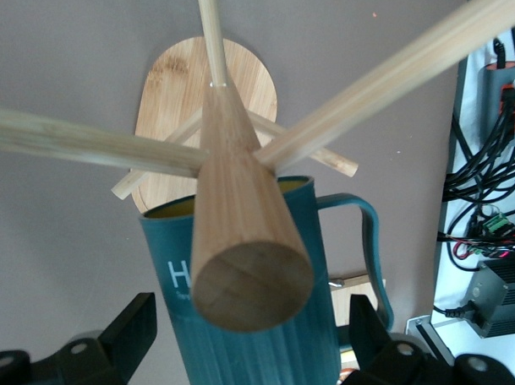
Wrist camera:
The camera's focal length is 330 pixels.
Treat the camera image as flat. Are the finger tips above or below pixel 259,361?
The finger tips appear above pixel 259,361 in the camera image.
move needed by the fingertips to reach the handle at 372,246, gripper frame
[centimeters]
That's 6 centimeters to the right, 3 centimeters up and 2 centimeters forward.
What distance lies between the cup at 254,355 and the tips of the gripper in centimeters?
The cup at 254,355 is 4 centimeters away.
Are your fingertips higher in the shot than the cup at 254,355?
Yes.
